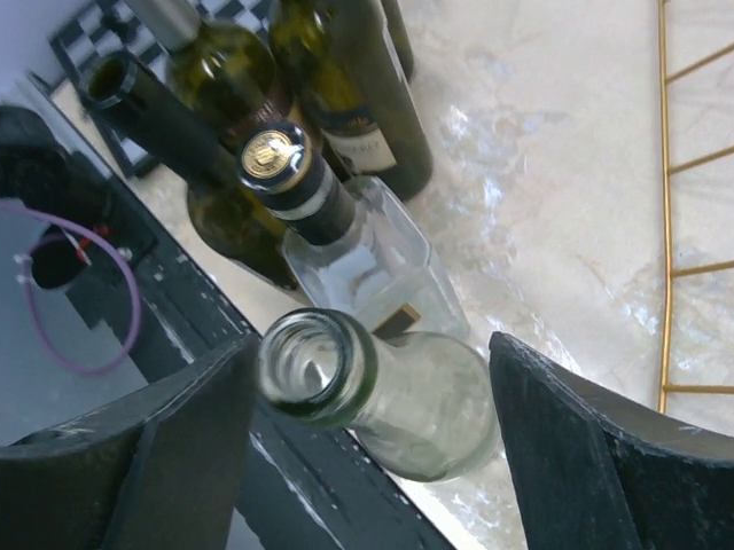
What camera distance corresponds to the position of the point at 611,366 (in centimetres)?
37.2

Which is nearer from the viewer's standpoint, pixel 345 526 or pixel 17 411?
pixel 345 526

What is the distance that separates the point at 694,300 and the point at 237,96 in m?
0.36

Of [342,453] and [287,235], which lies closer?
[287,235]

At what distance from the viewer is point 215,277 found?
50.8 centimetres

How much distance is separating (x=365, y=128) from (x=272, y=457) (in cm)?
28.1

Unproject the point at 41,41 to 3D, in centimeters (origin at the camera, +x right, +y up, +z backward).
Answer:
(-45.2, 32.4, -69.8)

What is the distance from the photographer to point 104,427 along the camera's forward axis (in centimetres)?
8.0

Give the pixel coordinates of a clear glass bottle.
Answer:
(421, 400)

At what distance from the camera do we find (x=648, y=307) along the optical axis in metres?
0.38

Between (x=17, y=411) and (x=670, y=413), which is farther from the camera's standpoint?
(x=17, y=411)

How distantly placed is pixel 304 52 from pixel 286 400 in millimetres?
240

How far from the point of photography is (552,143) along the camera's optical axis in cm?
44.3

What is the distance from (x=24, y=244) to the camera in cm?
59.8

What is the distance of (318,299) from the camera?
0.811 ft

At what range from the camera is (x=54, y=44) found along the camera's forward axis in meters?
0.69

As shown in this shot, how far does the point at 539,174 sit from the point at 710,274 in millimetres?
156

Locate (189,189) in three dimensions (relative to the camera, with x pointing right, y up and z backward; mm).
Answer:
(-94, 45, -266)
